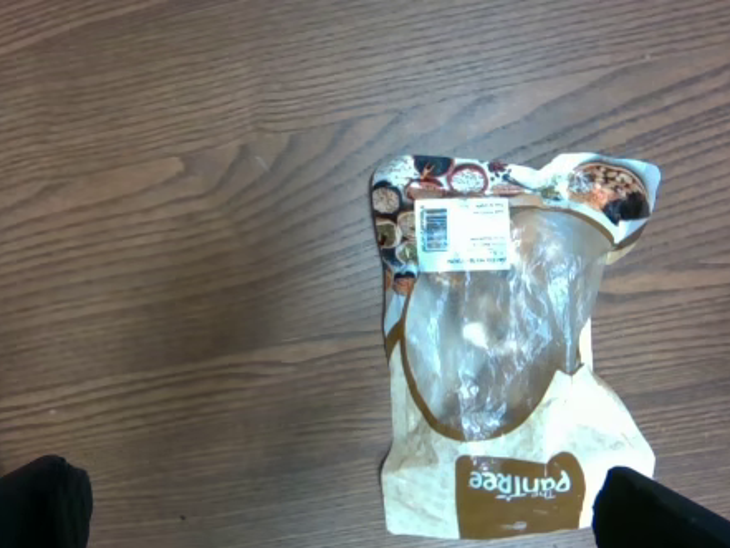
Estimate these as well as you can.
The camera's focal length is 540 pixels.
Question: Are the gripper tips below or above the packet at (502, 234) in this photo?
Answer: Below

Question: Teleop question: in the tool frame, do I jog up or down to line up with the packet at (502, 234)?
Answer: Down

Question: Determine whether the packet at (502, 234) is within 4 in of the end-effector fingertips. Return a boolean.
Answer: False

